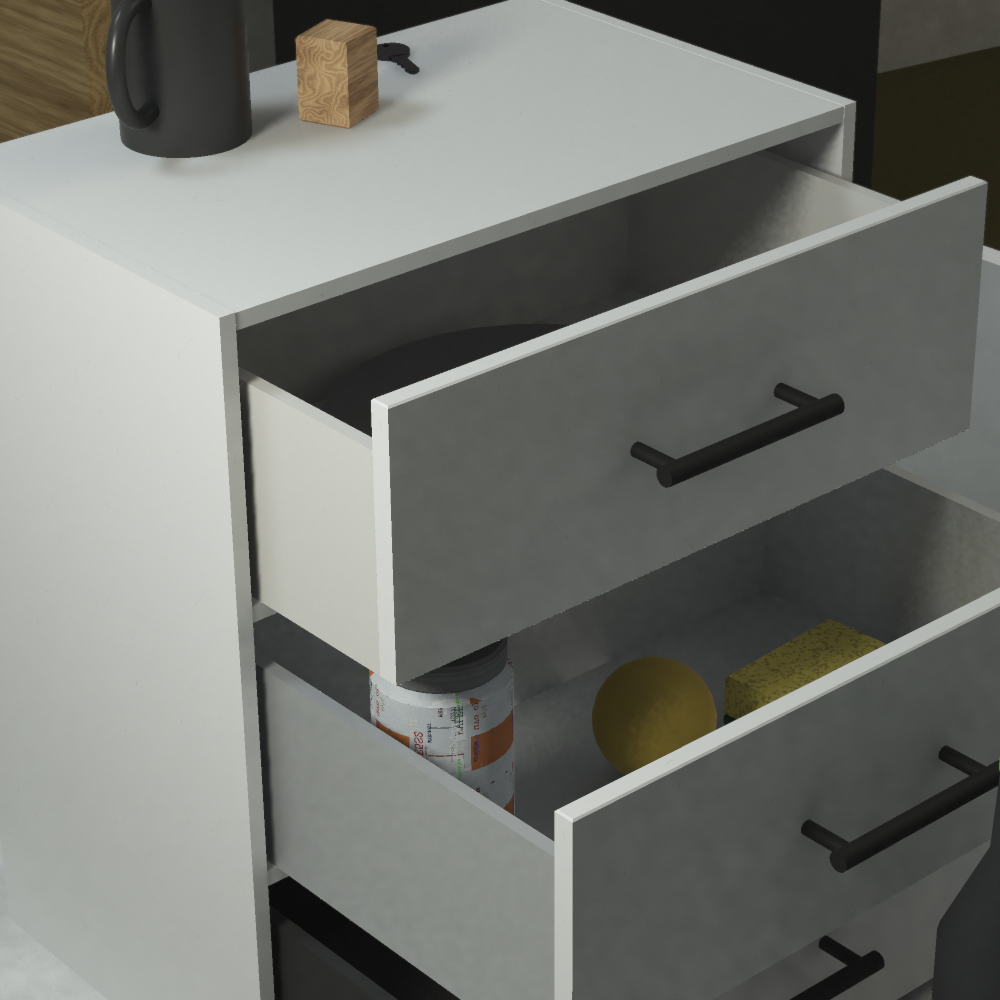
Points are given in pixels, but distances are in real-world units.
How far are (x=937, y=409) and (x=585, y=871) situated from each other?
0.391 meters

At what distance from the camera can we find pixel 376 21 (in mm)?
4201

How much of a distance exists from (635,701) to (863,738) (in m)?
0.161

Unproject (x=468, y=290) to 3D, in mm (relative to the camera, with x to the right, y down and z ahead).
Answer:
(-18, -120, 1649)

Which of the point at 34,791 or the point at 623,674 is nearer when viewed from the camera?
the point at 623,674

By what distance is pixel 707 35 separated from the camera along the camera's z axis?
4010mm

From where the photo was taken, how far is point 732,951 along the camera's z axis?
137.7 cm

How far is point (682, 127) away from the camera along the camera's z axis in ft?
5.061

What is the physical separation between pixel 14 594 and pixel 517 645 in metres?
0.279

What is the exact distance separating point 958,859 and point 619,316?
0.443m

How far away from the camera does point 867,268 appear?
1459 mm

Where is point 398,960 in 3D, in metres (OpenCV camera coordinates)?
(-0.059, 0.267, 1.666)

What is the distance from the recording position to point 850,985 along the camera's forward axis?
1.528 meters

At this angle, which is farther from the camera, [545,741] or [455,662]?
[545,741]

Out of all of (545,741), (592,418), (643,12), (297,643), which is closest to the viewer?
(592,418)

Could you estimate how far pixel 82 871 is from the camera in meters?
1.628

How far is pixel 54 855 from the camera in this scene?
1650mm
